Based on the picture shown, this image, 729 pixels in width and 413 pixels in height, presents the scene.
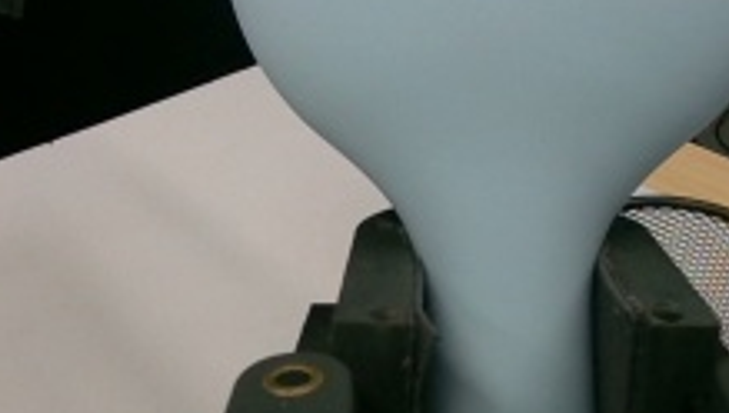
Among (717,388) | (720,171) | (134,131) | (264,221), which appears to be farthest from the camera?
(134,131)

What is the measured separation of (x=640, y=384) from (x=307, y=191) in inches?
15.35

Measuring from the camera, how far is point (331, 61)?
8.3 centimetres

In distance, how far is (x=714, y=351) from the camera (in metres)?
0.07

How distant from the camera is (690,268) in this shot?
26.7 cm

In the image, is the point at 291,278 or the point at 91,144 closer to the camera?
the point at 291,278

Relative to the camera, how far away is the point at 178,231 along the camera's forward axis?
432 mm

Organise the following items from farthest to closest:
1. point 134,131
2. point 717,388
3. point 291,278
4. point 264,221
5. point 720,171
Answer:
1. point 134,131
2. point 720,171
3. point 264,221
4. point 291,278
5. point 717,388

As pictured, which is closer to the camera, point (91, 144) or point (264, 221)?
point (264, 221)

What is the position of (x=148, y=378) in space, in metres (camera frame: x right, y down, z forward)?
(-0.099, 0.080, 0.344)

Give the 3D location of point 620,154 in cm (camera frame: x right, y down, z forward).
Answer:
(3.0, -0.6, 8.1)

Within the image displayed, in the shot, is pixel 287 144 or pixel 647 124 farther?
pixel 287 144

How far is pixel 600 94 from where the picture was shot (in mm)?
78

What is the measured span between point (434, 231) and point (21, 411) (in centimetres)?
30.7

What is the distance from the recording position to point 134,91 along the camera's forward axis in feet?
3.18

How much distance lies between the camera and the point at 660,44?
0.08 meters

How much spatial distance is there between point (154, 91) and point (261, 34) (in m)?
0.95

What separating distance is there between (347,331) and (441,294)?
17mm

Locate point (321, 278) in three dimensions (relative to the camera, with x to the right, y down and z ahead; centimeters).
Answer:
(-2.2, 3.8, 39.0)

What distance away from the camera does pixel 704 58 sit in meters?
0.08

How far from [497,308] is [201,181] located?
405 mm

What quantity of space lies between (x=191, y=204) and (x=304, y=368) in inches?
15.53

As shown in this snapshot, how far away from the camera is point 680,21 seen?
0.07m
